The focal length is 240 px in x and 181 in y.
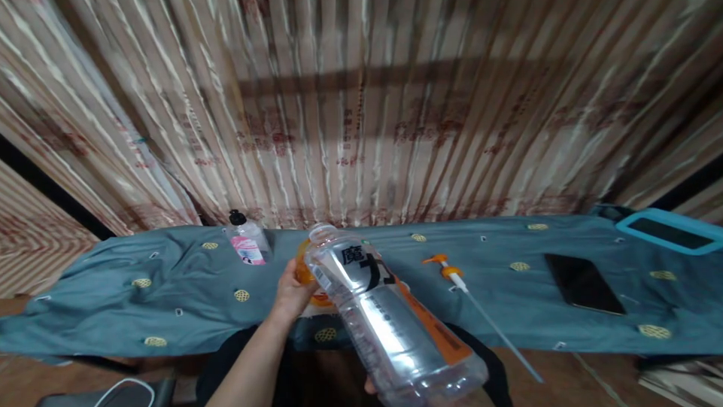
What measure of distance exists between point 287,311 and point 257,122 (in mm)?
793

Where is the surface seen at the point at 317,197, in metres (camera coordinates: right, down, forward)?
(-0.203, -0.032, 1.057)

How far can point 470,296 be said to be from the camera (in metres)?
0.509

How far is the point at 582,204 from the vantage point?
1304mm

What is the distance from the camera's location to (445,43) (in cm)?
77.1

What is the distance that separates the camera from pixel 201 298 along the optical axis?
427 millimetres

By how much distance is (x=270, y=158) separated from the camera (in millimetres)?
894

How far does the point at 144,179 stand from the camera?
88.8 cm

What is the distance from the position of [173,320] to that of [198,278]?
0.118m

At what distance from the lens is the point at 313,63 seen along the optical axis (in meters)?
0.736

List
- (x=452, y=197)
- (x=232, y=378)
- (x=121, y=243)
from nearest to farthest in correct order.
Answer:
(x=232, y=378) → (x=121, y=243) → (x=452, y=197)

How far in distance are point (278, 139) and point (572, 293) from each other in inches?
52.72

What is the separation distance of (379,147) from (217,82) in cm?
61.5

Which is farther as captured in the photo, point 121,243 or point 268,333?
point 121,243

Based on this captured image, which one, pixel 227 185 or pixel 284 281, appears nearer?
pixel 284 281

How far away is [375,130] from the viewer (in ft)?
2.957

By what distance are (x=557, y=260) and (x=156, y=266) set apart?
1.329 metres

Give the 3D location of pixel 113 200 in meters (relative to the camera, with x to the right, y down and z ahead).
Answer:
(-1.140, -0.027, 0.896)

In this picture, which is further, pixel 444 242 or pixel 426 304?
pixel 444 242

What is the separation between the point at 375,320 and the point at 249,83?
0.882m

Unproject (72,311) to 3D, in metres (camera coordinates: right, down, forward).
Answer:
(-0.578, 0.289, 0.351)

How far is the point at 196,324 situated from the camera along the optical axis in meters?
0.380

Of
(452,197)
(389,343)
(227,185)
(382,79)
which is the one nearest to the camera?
(389,343)
